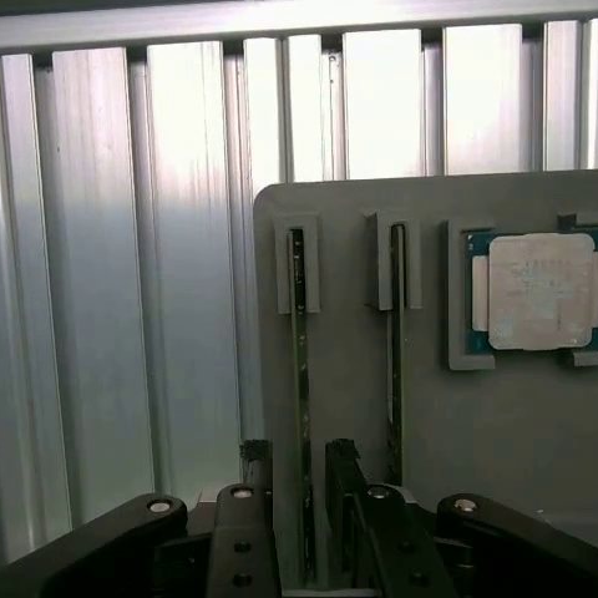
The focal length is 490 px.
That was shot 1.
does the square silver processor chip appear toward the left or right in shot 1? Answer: right
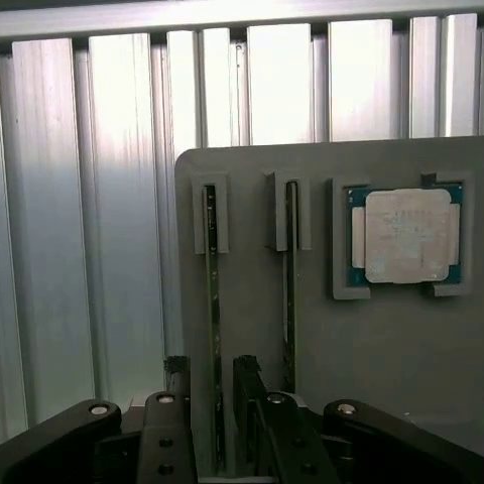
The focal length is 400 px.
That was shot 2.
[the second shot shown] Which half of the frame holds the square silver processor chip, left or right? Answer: right
